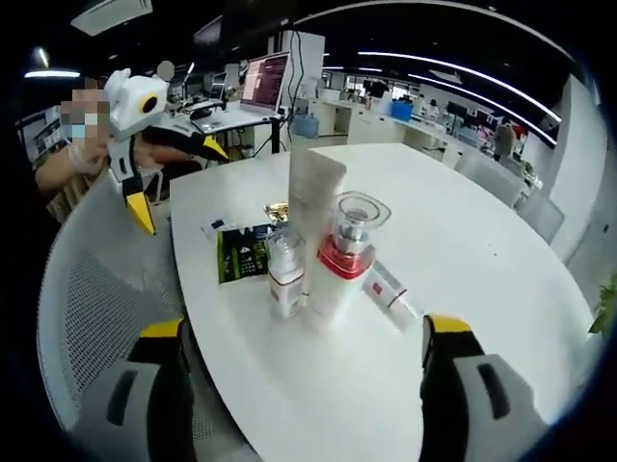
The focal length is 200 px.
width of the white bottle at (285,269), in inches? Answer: 1.2in
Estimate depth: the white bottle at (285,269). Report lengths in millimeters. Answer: 169mm
